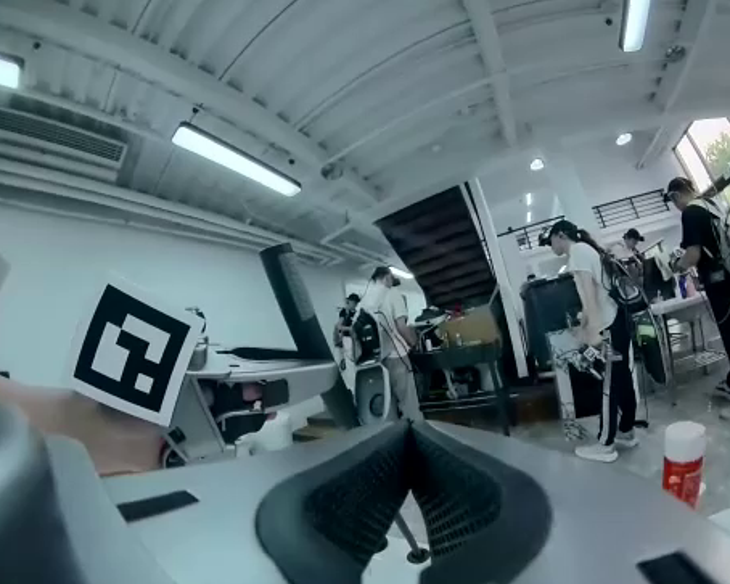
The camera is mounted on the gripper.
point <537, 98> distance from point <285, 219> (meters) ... 4.0
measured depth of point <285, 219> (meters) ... 3.9
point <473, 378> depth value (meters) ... 2.8
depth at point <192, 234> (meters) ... 2.9
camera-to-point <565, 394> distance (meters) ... 1.5
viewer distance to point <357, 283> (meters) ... 5.5
